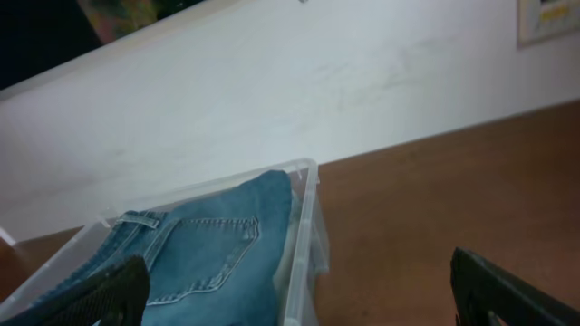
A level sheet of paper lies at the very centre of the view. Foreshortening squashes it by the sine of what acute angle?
26°
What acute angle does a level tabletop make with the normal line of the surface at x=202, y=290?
81°
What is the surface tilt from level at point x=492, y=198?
0°
